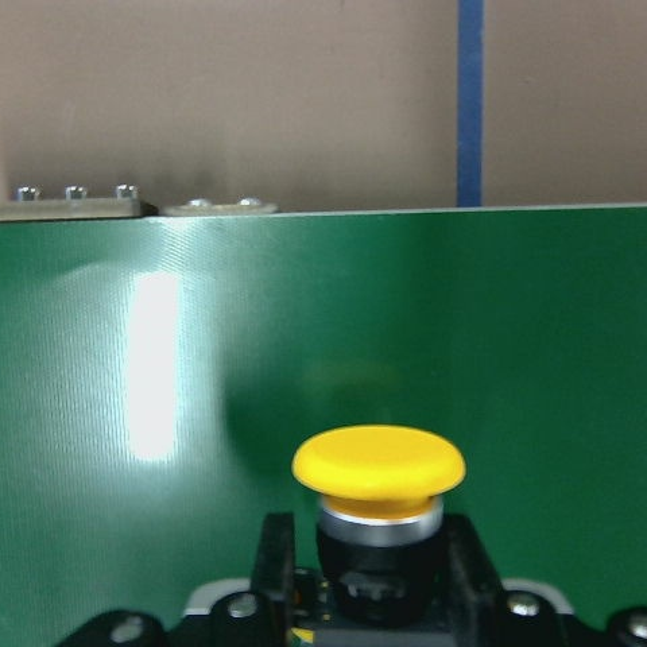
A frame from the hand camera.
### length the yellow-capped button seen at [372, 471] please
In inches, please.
~1.6 inches

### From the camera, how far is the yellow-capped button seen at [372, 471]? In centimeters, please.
~14.2 centimeters

